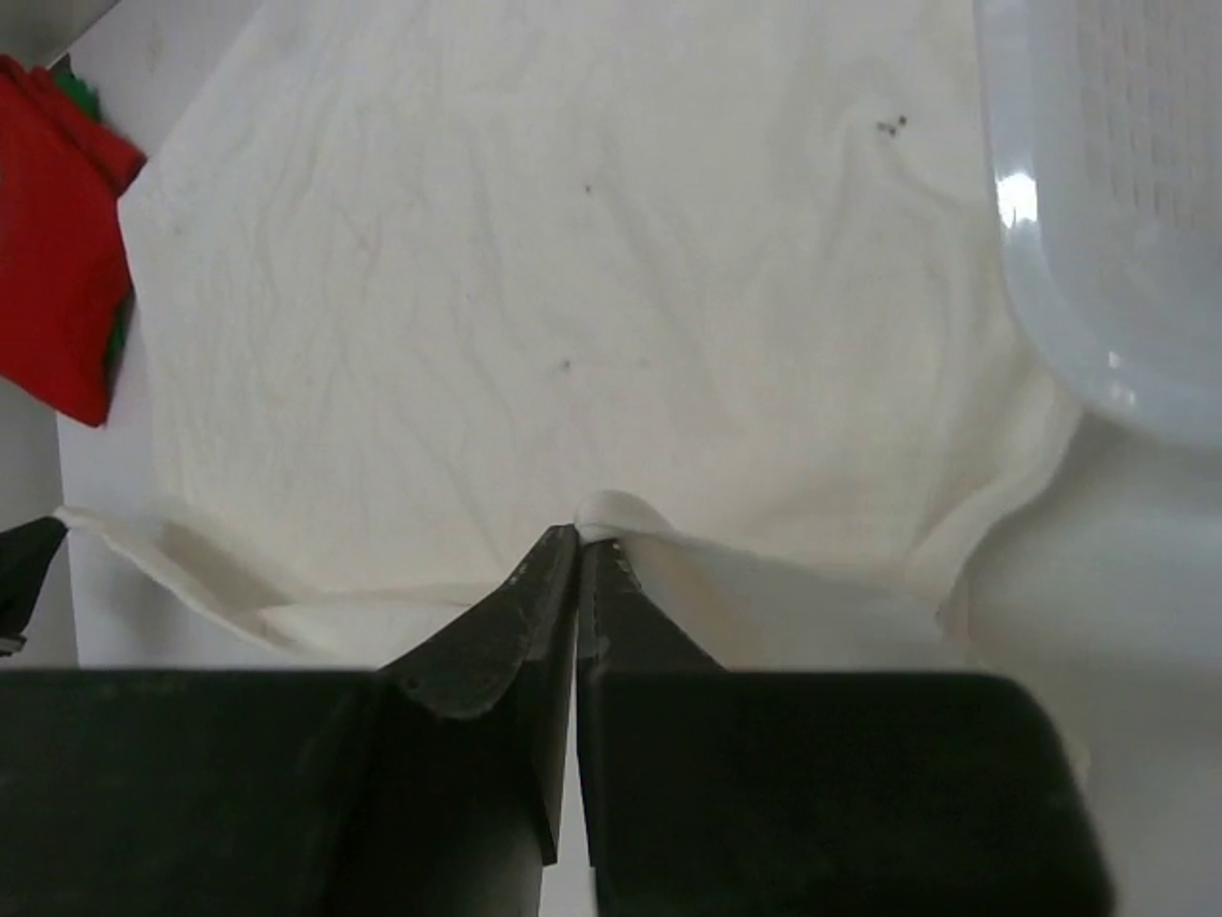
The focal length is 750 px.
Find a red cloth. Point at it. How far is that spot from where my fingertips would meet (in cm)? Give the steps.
Where the fingertips would meet: at (579, 553), depth ≈ 14.9 cm
Red cloth: at (65, 167), depth ≈ 55.8 cm
Forward = object depth - fingertip depth = 55.8 - 14.9 = 40.9 cm
Right of the fingertips ≈ -40.5 cm
Down from the fingertips ≈ -24.5 cm
Total distance = √(forward² + right² + down²) = √(40.9² + (-40.5)² + (-24.5)²) = 62.6 cm
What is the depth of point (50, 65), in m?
0.64
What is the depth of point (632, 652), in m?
0.09
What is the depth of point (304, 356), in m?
0.45
